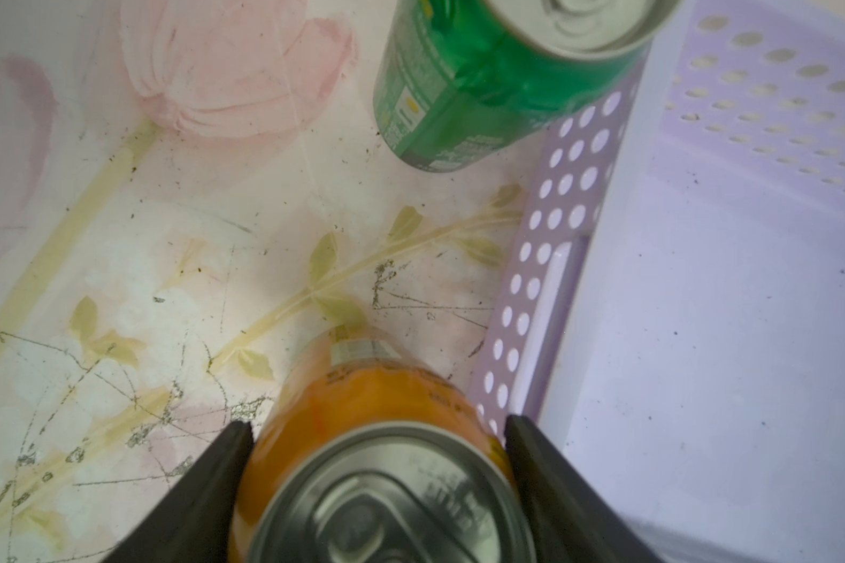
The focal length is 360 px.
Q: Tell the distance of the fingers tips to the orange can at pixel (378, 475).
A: Estimated at 28 mm.
